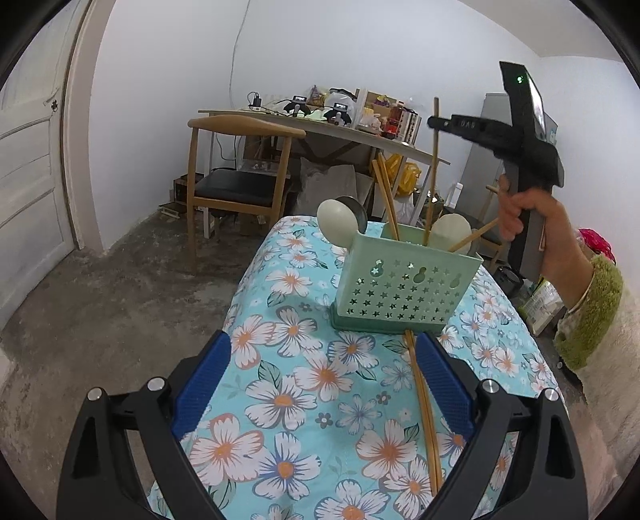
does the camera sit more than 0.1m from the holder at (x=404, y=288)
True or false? True.
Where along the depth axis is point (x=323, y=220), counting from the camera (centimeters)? 26.8cm.
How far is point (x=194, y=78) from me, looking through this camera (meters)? 1.275m.
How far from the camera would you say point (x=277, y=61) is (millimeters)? 1673mm.
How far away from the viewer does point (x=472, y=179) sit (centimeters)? 196.2cm.
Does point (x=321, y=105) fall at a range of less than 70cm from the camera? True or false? False.
